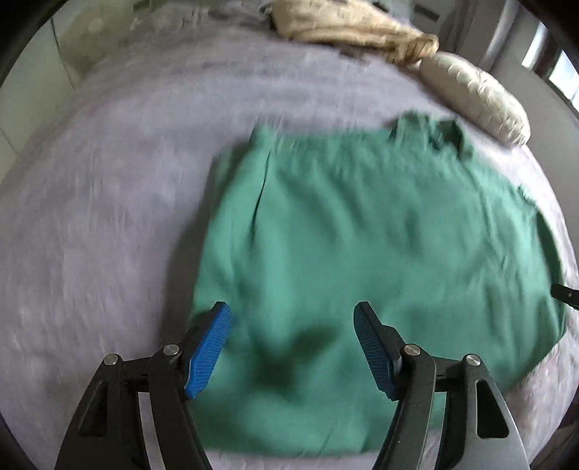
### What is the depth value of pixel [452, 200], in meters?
~0.195 meters

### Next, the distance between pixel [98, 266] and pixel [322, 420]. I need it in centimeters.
~19.6 centimeters

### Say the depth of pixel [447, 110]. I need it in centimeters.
~33.8 centimeters

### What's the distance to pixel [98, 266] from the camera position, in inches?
~5.1 inches

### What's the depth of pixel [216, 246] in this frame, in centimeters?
~13.9 centimeters

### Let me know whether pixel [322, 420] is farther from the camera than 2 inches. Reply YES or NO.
YES

